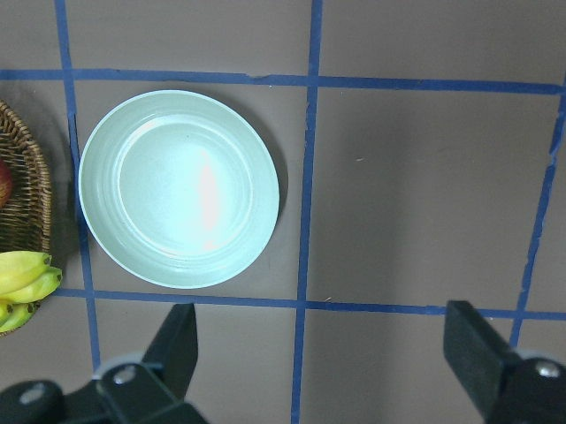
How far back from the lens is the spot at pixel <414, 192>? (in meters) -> I'd estimate 0.416 m.
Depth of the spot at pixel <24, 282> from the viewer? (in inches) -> Looks like 14.4 in.
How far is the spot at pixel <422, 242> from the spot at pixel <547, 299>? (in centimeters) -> Just about 15.3 cm.
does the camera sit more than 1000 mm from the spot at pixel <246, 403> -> Nope.
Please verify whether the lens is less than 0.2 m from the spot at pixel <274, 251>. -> Nope.
